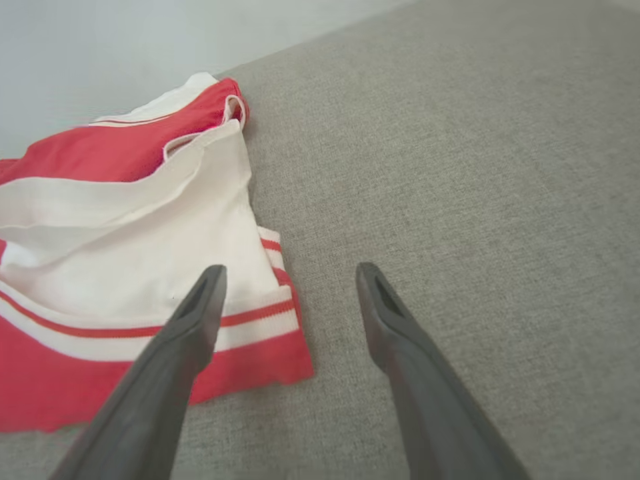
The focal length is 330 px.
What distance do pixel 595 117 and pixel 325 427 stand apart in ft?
0.600

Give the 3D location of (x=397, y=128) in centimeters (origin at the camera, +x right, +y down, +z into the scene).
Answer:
(4.2, -6.1, 18.5)

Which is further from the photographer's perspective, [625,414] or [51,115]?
[51,115]

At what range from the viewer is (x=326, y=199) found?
0.530 feet

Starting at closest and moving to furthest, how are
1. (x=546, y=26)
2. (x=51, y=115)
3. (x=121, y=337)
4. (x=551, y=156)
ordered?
(x=121, y=337), (x=551, y=156), (x=546, y=26), (x=51, y=115)

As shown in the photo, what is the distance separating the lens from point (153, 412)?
0.059 m

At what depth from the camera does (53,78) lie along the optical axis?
0.470m

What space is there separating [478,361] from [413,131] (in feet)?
0.409

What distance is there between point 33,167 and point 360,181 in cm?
25.4

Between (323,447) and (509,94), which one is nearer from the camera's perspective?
(323,447)

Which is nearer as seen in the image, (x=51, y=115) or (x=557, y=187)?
(x=557, y=187)

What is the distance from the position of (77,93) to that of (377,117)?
0.528 metres

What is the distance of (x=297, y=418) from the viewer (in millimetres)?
104

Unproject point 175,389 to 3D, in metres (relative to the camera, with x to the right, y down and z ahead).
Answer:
(-0.032, 0.033, 0.067)

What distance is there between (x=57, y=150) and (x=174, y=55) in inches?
11.74

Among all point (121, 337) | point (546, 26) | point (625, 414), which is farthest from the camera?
point (546, 26)

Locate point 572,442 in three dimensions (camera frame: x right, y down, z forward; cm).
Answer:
(7.0, 5.6, 8.5)

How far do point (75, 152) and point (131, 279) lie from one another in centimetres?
18.0

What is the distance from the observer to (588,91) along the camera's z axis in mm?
172

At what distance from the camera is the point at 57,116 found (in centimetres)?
50.6

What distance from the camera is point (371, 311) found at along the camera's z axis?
0.292 ft

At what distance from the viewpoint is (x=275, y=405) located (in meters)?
0.109

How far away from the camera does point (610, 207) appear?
125mm
